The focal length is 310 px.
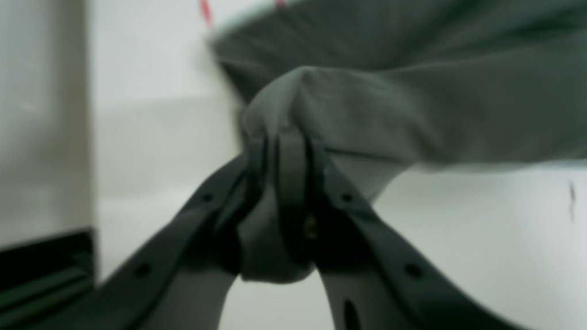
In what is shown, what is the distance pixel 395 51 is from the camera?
24.6 centimetres

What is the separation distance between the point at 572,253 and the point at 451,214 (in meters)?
0.084

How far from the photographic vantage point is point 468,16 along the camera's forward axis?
23.2 centimetres

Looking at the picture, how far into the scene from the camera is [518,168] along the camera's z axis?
0.243 metres

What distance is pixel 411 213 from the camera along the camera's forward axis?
0.265 meters

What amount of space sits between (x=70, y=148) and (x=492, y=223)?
1.622 feet

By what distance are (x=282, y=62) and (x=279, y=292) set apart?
0.689 ft

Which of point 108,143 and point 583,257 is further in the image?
point 108,143

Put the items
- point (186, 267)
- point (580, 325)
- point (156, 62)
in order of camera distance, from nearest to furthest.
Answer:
point (186, 267) < point (580, 325) < point (156, 62)

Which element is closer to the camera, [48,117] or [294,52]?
[294,52]

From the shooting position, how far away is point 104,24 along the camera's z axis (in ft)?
1.116

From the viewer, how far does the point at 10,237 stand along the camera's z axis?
0.396m

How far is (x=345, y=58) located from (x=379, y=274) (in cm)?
22.0

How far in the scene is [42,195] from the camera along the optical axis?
408 millimetres

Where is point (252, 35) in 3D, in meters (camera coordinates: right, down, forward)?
(-0.037, -0.115, 0.278)

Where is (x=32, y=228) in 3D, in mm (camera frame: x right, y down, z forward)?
(-361, 88, 415)

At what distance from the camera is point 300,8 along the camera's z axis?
0.874 ft

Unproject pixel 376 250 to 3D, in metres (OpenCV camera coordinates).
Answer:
(0.018, 0.019, 0.068)

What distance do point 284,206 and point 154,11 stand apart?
33.1 cm

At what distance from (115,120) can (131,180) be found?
69mm

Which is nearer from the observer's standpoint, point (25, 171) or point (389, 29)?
point (389, 29)

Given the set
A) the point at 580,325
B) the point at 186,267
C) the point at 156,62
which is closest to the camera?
the point at 186,267

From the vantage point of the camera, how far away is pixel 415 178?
265mm
